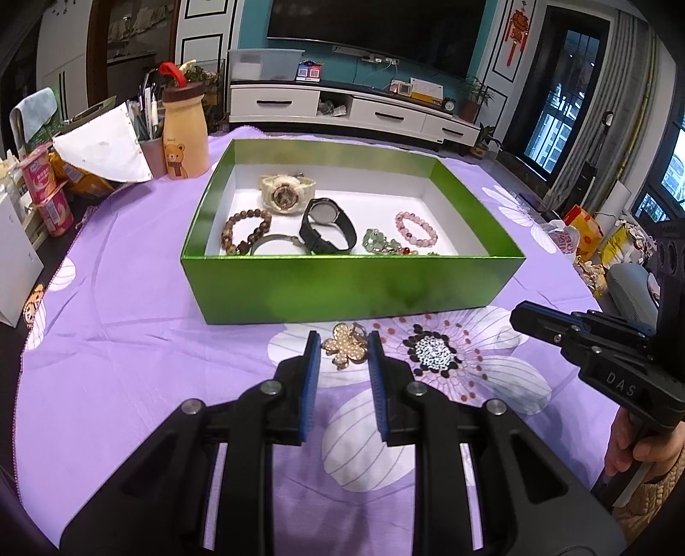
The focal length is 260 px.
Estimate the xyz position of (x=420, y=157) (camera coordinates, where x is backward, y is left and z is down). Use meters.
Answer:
(-0.329, -0.107, -0.158)

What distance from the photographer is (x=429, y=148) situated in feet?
6.506

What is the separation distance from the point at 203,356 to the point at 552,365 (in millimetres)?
345

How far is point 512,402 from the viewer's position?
7.06 inches

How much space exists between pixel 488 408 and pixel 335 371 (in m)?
0.132

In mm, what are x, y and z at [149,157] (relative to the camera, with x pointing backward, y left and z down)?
(-288, 289, -171)

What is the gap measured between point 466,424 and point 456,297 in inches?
6.76

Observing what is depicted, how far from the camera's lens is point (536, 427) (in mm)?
162

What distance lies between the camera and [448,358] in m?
0.205

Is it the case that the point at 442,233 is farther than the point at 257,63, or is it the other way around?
the point at 257,63

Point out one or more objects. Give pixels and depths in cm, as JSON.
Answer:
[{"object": "gold flower pin", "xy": [343, 345], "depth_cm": 12.2}, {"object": "green box", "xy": [351, 285], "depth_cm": 17.8}]

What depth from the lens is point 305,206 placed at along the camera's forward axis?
293mm

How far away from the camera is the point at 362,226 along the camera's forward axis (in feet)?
0.999

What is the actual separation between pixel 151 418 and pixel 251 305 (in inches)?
4.55

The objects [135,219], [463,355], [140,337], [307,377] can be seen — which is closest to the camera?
[307,377]

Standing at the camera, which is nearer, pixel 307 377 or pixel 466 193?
pixel 307 377

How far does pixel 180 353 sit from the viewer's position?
0.537 feet

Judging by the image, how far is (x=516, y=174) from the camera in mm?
2267
